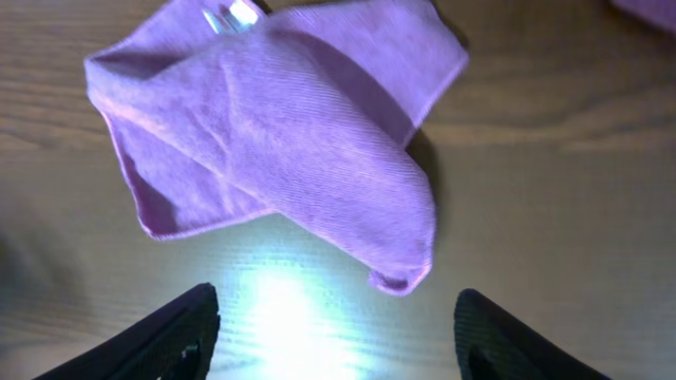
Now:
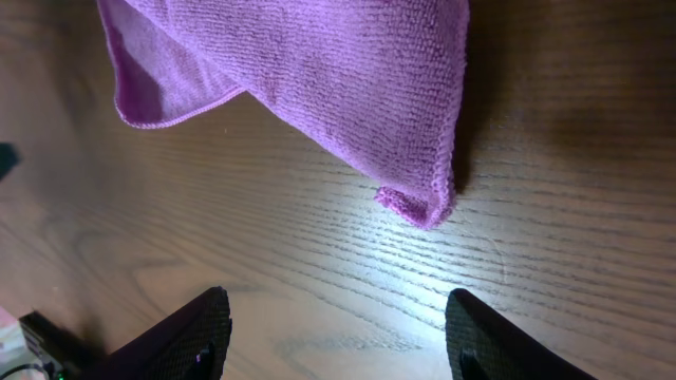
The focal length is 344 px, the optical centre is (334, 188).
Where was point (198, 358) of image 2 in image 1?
on the gripper
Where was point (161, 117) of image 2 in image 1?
[177, 230]
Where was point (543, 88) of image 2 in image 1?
[450, 220]
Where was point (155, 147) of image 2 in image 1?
[161, 254]
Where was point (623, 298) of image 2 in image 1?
hidden
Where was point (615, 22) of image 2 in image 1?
[474, 194]
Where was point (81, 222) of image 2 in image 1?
[19, 336]
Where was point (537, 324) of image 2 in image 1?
hidden
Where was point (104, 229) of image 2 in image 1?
[61, 339]
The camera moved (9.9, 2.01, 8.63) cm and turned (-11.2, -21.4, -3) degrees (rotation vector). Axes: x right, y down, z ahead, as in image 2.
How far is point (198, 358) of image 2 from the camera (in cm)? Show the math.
In image 1: it moves with the camera, so can't triangulate
Depth by eye ≈ 7.7 cm
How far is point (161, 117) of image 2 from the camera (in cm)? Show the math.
In image 1: (177, 230)
Lens distortion: small
Without the rotation = (177, 230) rotated by (11.2, 21.4, 3) degrees = (316, 157)
Disparity in x = 316 - 161 = 155 px
Pixels from centre = 316 - 334 = -18 px
Depth = (focal length × move right - pixels from centre × move ahead) / disparity = (344 × 9.9 - (-18) × 8.63) / 155 = (3405.6 - (-155.34)) / 155 = 3560.94 / 155 = 23.0 cm
